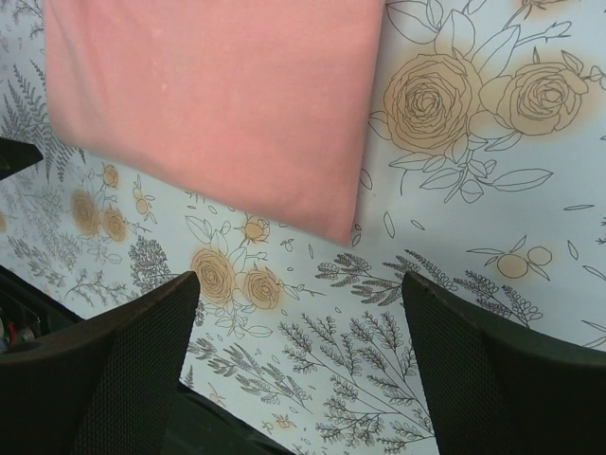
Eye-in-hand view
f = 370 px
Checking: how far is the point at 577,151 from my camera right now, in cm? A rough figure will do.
The camera is 14 centimeters from the point at 577,151.
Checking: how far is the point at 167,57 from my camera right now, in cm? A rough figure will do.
The camera is 19 centimeters from the point at 167,57.
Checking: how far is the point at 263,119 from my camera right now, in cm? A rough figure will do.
The camera is 17 centimeters from the point at 263,119.
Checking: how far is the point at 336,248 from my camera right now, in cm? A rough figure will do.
The camera is 20 centimeters from the point at 336,248.
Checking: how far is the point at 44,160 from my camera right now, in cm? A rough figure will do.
The camera is 33 centimeters from the point at 44,160.
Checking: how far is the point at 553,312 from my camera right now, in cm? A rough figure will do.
The camera is 15 centimeters from the point at 553,312.
